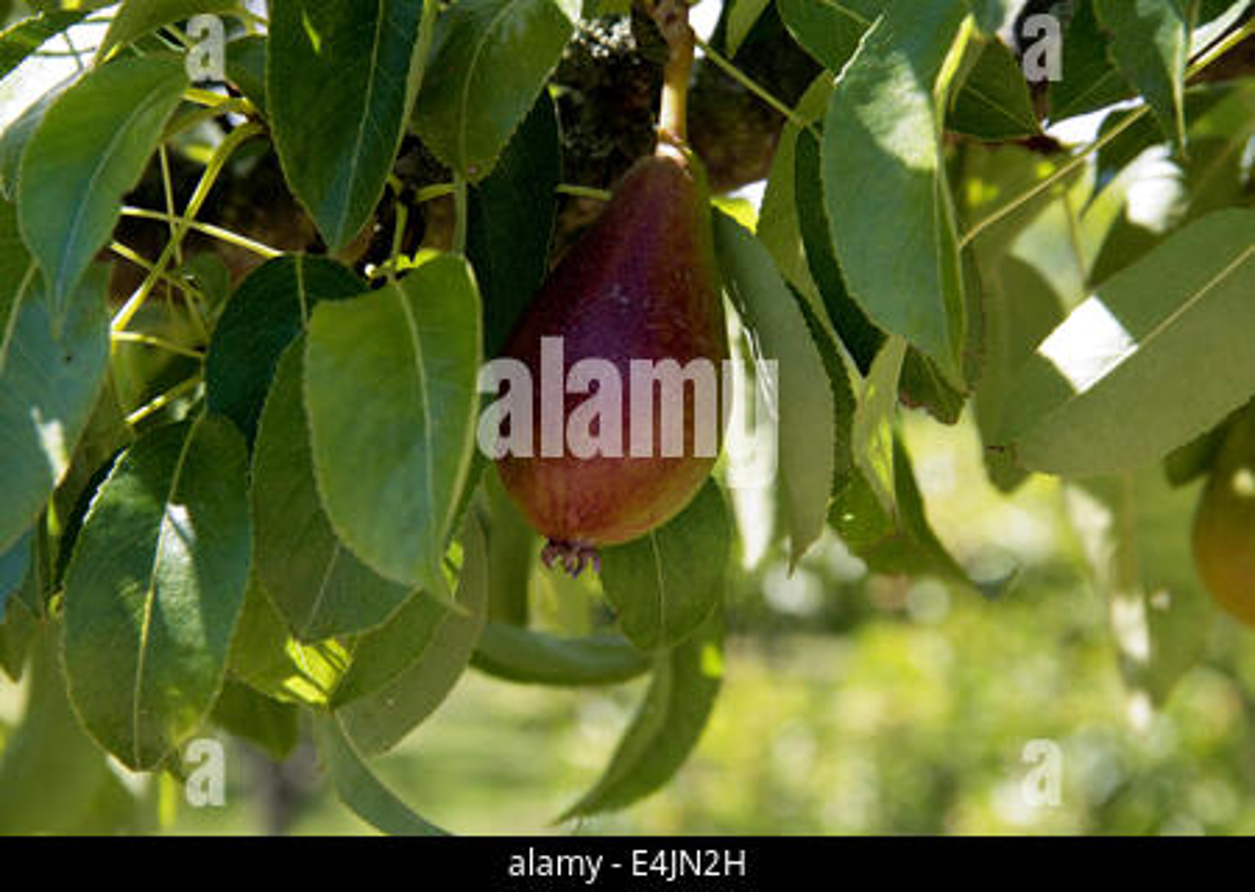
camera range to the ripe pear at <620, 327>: 0.59 metres.
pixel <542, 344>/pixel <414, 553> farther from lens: Pixel <542, 344>.
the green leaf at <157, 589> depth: 0.57 metres.
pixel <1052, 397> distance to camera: 0.63 metres.
